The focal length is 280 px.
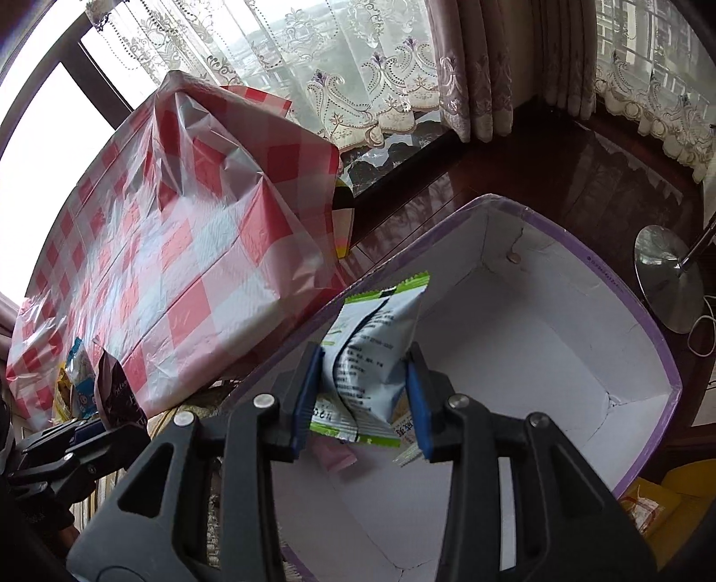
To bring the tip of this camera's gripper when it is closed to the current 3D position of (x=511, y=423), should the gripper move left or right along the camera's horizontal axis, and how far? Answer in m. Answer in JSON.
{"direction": "right", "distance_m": 0.045}

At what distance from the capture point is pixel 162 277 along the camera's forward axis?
0.835 feet

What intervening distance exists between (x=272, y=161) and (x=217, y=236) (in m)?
0.155

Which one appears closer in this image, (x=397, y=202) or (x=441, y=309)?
(x=441, y=309)

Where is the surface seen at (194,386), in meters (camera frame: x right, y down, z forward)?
(-0.137, 0.088, 0.183)

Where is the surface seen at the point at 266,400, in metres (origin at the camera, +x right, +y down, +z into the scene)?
(-0.030, 0.038, 0.077)

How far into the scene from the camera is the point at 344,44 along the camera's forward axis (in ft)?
2.065

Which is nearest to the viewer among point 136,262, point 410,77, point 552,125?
point 136,262

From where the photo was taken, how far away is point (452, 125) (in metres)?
0.906

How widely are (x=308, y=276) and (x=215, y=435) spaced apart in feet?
0.497

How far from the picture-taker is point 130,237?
349 millimetres

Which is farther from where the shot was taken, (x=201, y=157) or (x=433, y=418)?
(x=201, y=157)

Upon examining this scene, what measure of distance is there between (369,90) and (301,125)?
267 mm

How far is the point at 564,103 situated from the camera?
833 millimetres

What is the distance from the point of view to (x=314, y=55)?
63.5 centimetres

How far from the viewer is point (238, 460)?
51 mm

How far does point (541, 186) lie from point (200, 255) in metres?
1.138

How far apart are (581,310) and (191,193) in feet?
1.446

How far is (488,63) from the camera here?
0.613m

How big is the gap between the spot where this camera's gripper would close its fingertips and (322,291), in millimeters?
89

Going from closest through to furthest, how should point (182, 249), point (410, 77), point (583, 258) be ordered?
point (583, 258)
point (182, 249)
point (410, 77)

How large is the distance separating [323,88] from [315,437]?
933 mm

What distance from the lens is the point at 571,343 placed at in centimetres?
21.8

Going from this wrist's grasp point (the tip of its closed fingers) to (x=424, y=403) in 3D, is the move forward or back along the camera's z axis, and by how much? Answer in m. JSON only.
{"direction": "back", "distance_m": 0.051}

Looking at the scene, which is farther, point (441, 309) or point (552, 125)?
point (552, 125)

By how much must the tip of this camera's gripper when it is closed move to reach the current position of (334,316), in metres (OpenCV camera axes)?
(-0.023, -0.008, 0.080)

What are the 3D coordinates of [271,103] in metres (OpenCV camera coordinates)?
(-0.233, -0.454, 0.579)
